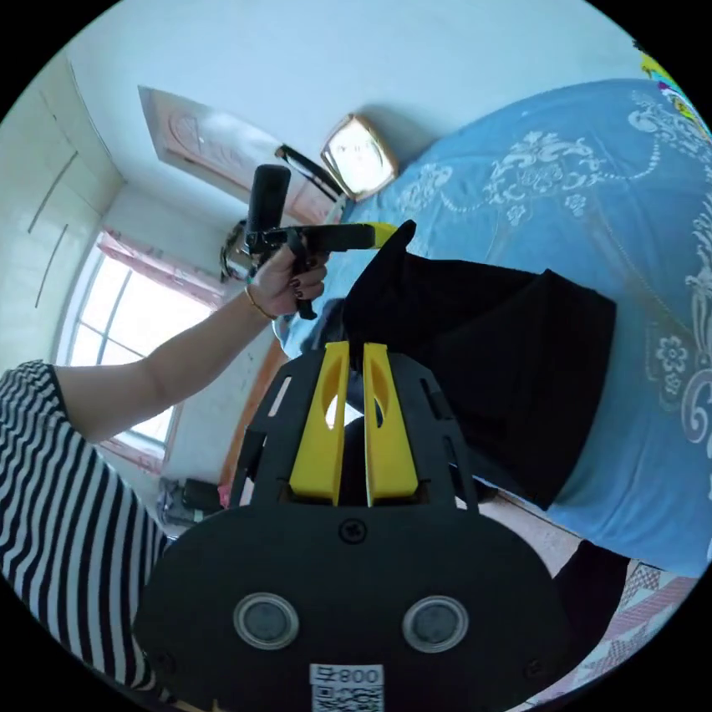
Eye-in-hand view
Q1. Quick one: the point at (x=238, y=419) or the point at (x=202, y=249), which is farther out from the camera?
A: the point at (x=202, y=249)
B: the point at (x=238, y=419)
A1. B

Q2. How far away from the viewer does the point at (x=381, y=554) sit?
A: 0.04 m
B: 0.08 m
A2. A

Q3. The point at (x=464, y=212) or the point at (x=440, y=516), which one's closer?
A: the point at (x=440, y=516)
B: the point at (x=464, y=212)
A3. A

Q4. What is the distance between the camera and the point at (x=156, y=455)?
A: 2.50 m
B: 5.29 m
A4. A

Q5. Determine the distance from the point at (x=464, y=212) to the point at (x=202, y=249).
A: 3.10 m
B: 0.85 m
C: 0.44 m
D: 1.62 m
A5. A

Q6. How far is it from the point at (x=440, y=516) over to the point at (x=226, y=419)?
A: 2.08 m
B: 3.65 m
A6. B

